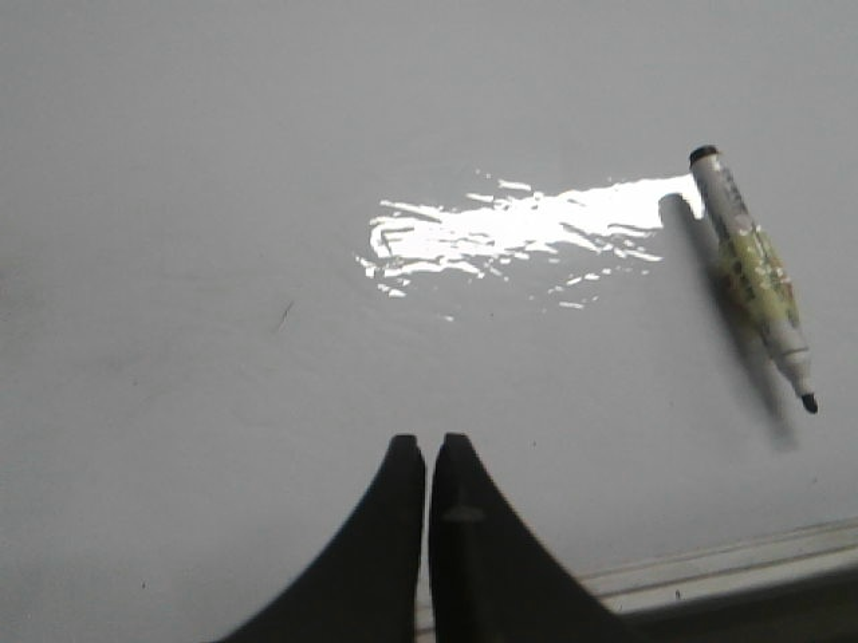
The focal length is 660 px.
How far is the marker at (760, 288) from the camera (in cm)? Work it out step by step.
Physical size ≈ 11.9 cm
Edge pixels: (693, 153), (814, 395)
Size in the image = √((814 − 693)² + (395 − 153)²) = 271 px
Distance from the camera = focal length × physical size / size in the image = 660 × 11.9 / 271 = 29.0 cm
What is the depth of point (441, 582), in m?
0.09
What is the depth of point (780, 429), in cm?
28.2
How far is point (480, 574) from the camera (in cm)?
7.3
